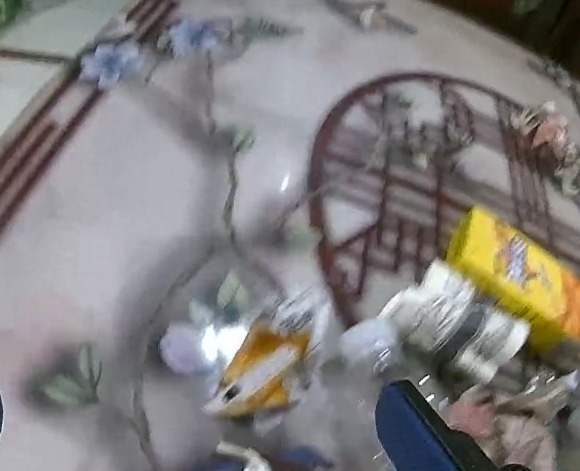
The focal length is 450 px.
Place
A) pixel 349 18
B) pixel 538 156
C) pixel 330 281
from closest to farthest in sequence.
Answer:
pixel 330 281 → pixel 538 156 → pixel 349 18

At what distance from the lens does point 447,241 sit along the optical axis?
337 mm

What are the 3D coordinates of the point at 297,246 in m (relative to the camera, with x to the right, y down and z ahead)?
(0.005, 0.007, 0.300)

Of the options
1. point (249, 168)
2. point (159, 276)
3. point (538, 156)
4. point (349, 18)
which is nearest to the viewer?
point (159, 276)

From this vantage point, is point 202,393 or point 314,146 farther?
point 314,146

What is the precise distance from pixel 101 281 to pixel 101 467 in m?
0.112

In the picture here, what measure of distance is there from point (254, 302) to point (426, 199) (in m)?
0.174

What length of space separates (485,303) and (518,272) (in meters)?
0.034

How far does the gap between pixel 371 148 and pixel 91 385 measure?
0.925 feet

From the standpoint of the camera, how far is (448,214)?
13.92 inches

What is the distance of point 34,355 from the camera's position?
8.57 inches

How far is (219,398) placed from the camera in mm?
223

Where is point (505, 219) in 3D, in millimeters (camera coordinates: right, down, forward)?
(196, -15, 371)

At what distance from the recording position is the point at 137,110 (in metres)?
0.338

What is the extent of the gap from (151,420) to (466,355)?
0.184m

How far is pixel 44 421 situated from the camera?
20.0 cm

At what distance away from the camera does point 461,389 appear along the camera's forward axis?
0.266 m

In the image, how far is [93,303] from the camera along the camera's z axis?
0.244m

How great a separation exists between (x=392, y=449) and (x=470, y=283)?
0.209m

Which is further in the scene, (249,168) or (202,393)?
(249,168)

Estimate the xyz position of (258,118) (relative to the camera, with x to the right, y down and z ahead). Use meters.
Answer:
(-0.024, -0.096, 0.360)

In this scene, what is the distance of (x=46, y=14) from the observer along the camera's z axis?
1.569 m
